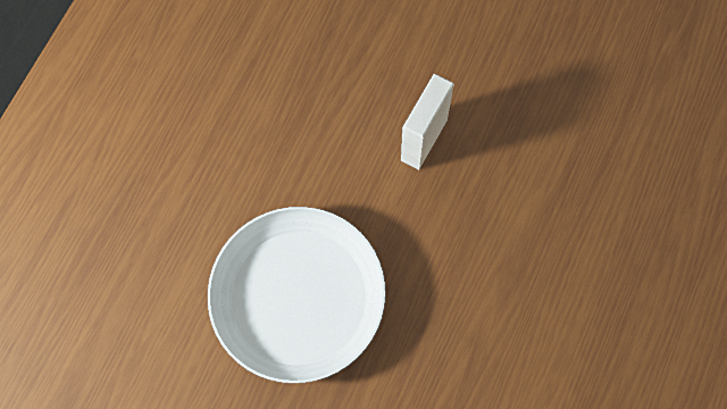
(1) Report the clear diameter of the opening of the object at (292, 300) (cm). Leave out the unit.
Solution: 9.4
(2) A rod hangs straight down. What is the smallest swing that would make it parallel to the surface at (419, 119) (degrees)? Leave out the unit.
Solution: 90
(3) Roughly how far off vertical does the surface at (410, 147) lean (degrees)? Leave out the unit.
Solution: 0
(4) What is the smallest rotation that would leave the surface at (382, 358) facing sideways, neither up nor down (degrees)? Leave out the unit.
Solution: 90
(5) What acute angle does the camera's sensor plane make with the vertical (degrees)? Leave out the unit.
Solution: 74
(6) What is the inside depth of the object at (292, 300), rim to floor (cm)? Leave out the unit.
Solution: 1.4
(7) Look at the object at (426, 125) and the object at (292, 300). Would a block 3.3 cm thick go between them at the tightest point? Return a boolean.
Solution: true
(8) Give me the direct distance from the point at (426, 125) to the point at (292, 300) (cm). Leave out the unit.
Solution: 12.2
